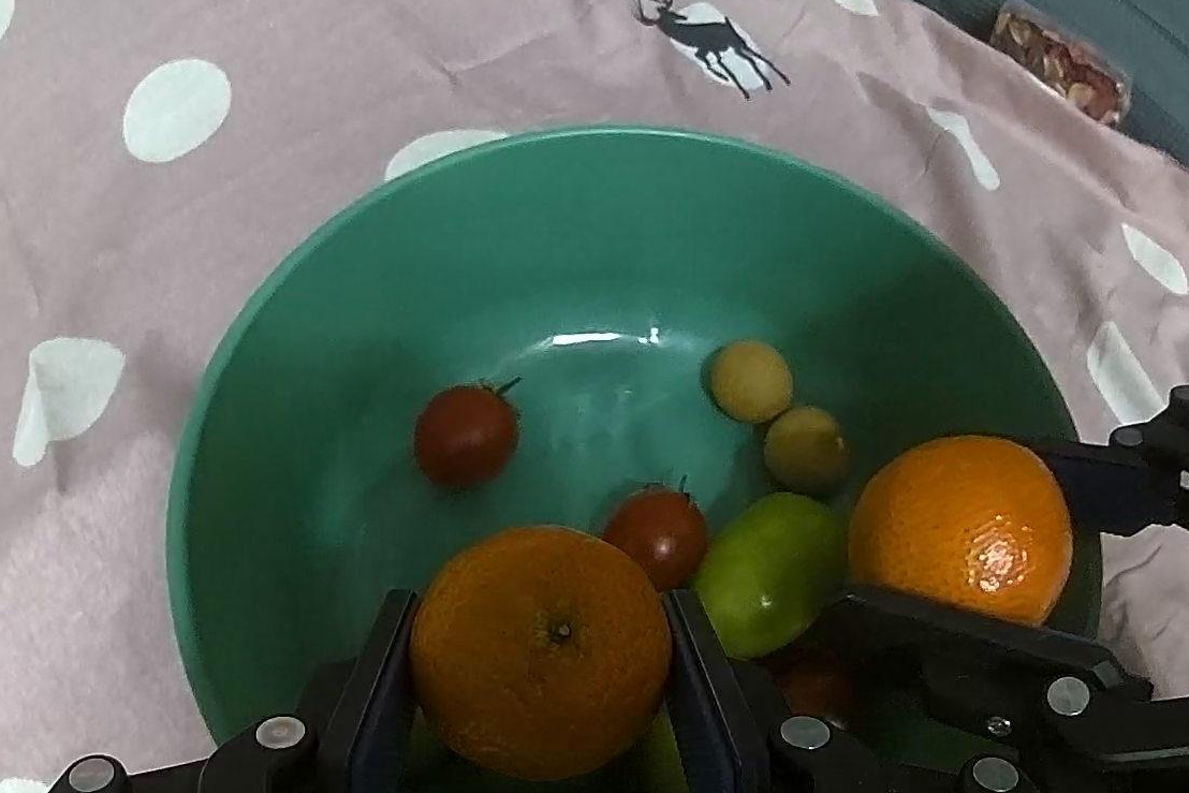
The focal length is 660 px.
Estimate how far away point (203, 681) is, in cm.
10.0
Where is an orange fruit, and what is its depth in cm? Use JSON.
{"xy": [541, 634], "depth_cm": 9.3}
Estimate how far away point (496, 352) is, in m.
0.212
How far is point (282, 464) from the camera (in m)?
0.158
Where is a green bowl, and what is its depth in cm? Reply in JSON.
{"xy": [589, 266], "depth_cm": 20.7}
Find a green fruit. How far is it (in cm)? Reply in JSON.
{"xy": [774, 567], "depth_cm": 15.7}
